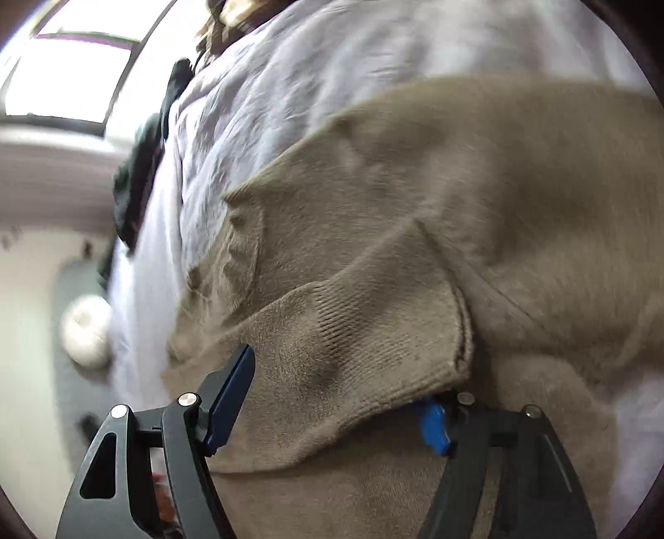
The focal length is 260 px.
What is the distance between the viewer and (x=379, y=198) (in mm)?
113

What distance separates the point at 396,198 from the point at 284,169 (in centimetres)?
7.7

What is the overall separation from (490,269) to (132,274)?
76.5 centimetres

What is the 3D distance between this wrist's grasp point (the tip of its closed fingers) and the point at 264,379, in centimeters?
5.3

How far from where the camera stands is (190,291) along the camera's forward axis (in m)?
0.26

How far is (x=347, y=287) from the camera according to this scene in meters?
0.12

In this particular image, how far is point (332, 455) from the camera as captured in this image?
4.75 inches

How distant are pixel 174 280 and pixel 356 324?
0.31 meters

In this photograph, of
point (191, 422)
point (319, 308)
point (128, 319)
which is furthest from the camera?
point (128, 319)

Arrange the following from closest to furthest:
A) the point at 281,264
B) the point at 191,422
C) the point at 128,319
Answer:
1. the point at 191,422
2. the point at 281,264
3. the point at 128,319

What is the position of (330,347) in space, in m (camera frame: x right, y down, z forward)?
(0.002, 0.031, 0.116)

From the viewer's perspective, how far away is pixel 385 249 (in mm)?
106

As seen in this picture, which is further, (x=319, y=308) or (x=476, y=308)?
(x=319, y=308)

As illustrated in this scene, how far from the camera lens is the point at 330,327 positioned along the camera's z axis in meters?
0.12

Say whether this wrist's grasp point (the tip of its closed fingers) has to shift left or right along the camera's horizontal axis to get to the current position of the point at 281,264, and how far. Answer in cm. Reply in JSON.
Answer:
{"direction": "left", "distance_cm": 2.8}

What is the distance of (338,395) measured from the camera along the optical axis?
113mm

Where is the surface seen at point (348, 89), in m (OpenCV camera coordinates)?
(0.014, -0.125, 0.131)

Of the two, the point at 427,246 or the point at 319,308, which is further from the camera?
the point at 319,308

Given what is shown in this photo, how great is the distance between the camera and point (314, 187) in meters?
0.14

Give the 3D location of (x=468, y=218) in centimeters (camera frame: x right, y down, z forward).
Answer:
(5.6, -2.5, 8.7)

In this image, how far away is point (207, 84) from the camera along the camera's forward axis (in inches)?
12.62

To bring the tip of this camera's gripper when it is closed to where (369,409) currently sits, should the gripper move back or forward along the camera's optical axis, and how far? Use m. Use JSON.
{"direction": "back", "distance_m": 0.033}

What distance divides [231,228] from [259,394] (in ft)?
0.41

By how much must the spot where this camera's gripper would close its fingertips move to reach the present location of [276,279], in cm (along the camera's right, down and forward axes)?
(-3.2, -3.8, 2.5)

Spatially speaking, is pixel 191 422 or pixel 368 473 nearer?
pixel 191 422

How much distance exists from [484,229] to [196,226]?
280 millimetres

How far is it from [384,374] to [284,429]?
0.09 metres
